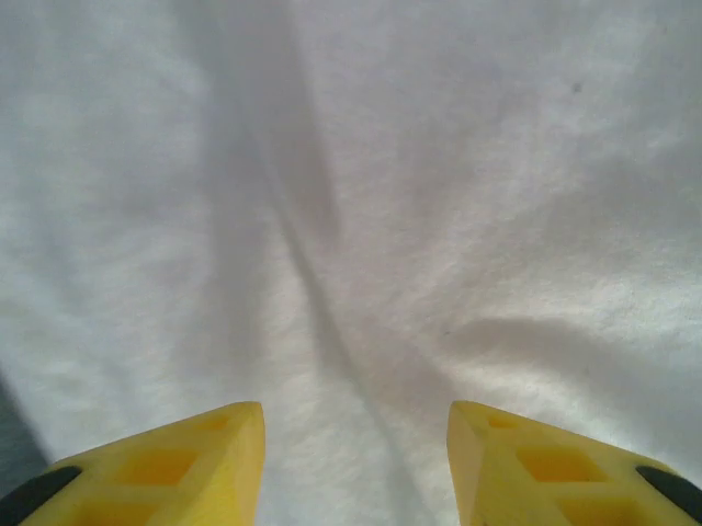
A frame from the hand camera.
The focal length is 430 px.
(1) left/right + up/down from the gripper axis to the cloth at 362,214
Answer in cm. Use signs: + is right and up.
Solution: (0.1, 3.7)
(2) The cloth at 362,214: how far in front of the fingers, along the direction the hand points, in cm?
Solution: 2.9
